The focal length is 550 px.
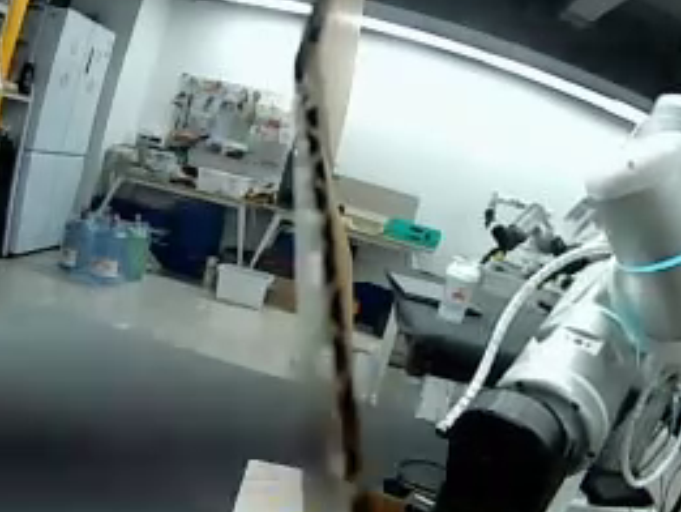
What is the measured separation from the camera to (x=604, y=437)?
362 mm

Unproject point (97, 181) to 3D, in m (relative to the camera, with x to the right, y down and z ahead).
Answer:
(-2.065, -0.680, 4.389)

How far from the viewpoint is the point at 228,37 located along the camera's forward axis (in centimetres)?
485.7

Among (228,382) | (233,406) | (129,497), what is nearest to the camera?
(129,497)

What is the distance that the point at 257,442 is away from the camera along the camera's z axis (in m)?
0.526

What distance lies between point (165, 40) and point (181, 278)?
2369 millimetres

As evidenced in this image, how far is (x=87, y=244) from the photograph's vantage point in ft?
11.569

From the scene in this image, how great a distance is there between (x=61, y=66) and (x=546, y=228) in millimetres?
3471

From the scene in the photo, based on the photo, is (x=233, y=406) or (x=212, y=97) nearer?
(x=233, y=406)

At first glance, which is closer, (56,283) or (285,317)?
(56,283)

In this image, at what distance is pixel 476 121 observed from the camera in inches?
190.29

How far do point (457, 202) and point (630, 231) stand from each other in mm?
4614

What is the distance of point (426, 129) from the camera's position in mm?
4846

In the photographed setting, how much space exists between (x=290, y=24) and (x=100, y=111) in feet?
6.192

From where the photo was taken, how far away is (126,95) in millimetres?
4495

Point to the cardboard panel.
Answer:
(330, 309)

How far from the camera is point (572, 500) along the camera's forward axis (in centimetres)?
154.2

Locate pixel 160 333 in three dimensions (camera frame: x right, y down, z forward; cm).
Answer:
(-101.4, 42.0, 296.8)
